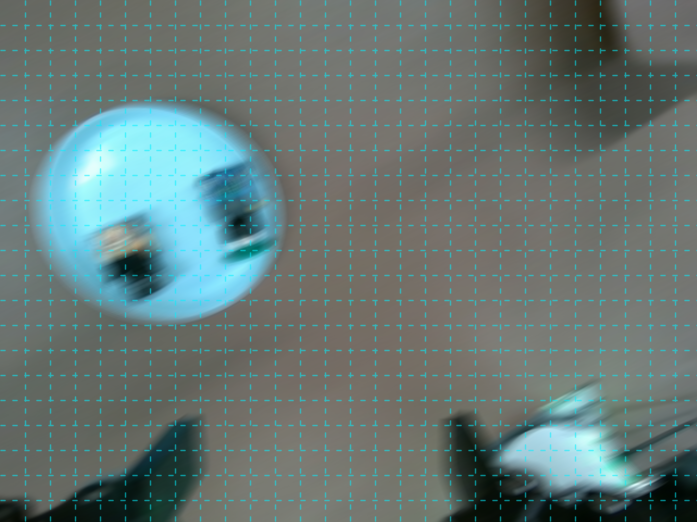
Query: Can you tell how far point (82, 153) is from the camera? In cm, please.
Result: Close to 33.5 centimetres.
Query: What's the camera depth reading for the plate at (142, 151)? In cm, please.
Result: The plate at (142, 151) sits about 34.7 centimetres away.
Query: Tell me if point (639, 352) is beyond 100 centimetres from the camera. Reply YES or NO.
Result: NO
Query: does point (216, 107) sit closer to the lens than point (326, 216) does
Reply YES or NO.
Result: YES
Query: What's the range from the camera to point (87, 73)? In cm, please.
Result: It's roughly 32.2 centimetres from the lens.
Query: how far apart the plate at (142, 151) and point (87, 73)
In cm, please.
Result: About 6.6 centimetres.
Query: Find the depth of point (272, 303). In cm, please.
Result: Looks like 42.2 centimetres.
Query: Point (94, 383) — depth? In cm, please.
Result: Somewhere near 40.7 centimetres.
